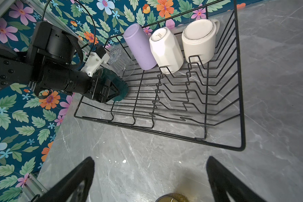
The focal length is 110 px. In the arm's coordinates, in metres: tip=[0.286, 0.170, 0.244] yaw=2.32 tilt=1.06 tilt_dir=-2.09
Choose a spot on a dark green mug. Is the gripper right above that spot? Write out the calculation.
Dark green mug: pixel (122, 82)
Going straight down, the gripper lands at: (193, 166)
Offset right in the image ≈ -0.184 m
Offset up in the image ≈ 0.249 m
Image right, in the arm's axes = (cos(yaw), sin(yaw)) = (cos(2.32), sin(2.32)) = (-0.681, 0.732)
Image up, in the arm's axes = (-sin(yaw), cos(yaw)) = (-0.732, -0.681)
Move = offset right × image right + offset up × image up = -0.184 × (-0.681, 0.732) + 0.249 × (-0.732, -0.681) = (-0.057, -0.304) m
New position = tip + move = (0.286, 0.170) + (-0.057, -0.304) = (0.229, -0.134) m
Distance to move = √((-0.057)² + (-0.304)²) = 0.309 m
Lined up (within 0.02 m)? 0.309 ≥ 0.02, so no
